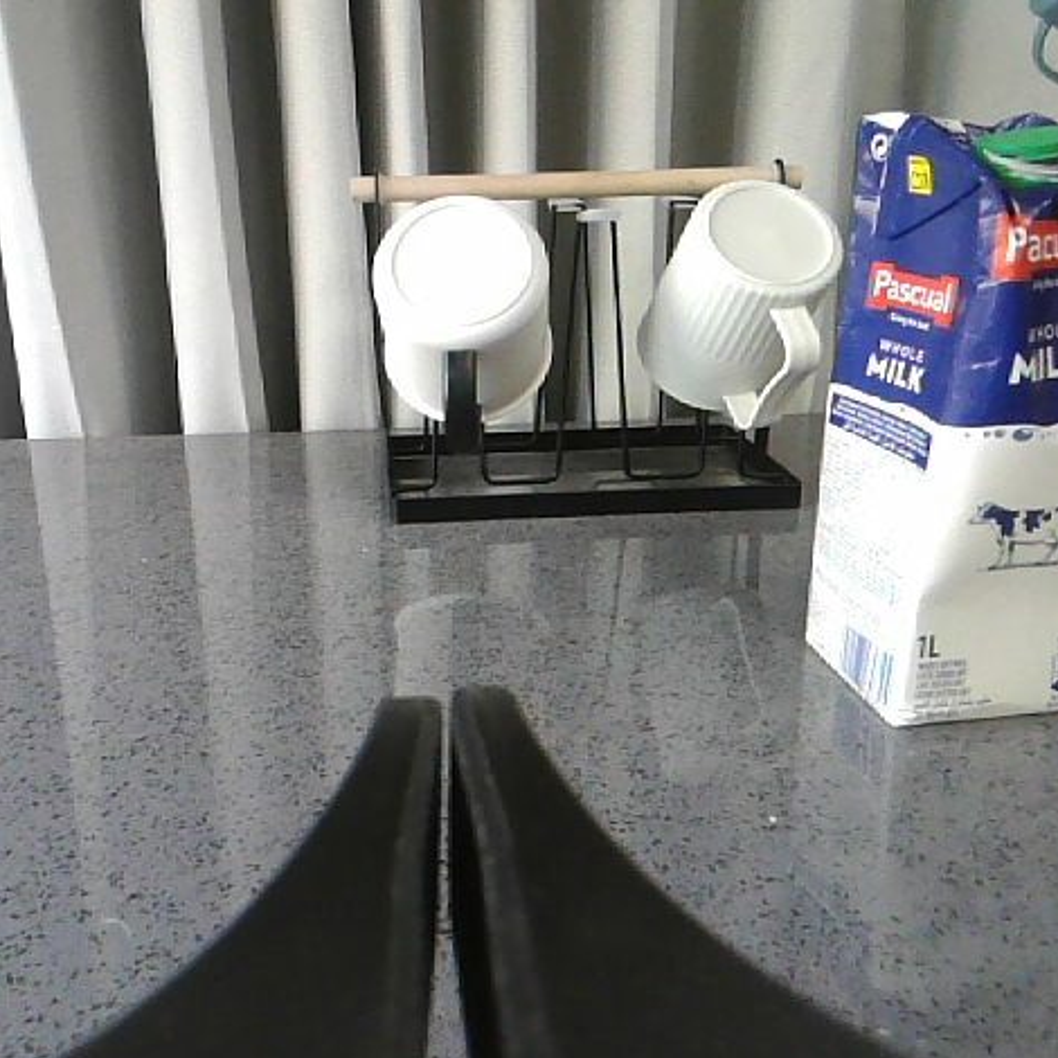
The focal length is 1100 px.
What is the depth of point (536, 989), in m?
0.066
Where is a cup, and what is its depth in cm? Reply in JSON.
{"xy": [728, 338], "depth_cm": 54.9}
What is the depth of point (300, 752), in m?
0.374
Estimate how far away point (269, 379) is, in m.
0.782
